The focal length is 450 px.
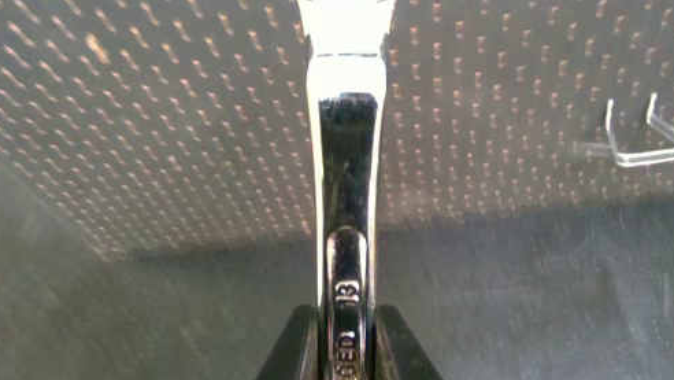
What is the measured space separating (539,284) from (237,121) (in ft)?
0.88

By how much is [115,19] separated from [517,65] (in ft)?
0.77

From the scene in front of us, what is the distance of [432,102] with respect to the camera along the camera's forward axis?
292 millimetres

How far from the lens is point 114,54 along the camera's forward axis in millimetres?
256

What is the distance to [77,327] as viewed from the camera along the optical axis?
0.40m

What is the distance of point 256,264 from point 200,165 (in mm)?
115

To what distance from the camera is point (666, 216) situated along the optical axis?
1.218ft

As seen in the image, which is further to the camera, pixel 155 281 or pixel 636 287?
pixel 155 281

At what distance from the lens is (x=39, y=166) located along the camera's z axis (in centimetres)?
33.4

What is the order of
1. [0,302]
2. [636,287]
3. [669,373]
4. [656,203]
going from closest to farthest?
[669,373] → [636,287] → [656,203] → [0,302]

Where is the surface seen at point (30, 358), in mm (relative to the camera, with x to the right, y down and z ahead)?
(-273, 150, 397)

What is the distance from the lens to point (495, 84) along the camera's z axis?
0.28m

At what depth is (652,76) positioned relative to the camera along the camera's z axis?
278 millimetres

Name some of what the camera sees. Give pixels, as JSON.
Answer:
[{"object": "steel wrench", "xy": [344, 183]}]

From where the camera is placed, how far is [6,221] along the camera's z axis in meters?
0.47

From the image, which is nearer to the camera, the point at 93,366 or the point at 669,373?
the point at 669,373

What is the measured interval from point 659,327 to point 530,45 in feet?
0.79

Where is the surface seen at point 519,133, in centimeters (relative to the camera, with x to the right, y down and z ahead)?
(13.1, -4.0, 31.7)
